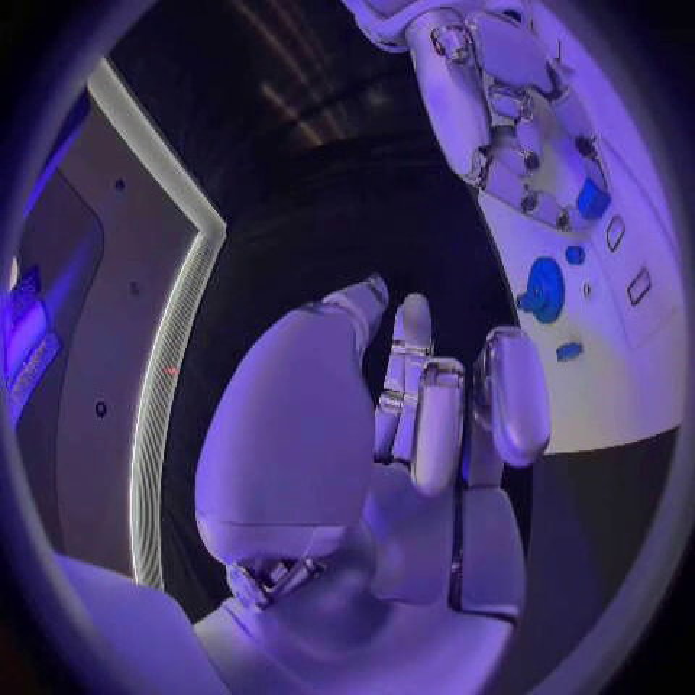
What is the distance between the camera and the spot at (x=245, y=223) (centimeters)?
133.1 centimeters or so.
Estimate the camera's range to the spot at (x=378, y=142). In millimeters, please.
It's 1121 millimeters away.
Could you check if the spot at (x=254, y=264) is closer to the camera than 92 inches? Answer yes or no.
Yes
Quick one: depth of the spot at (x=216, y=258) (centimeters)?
Its depth is about 133.1 centimeters.
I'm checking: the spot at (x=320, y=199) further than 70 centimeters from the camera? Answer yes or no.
Yes
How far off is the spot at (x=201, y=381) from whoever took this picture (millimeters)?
963 millimeters or so.
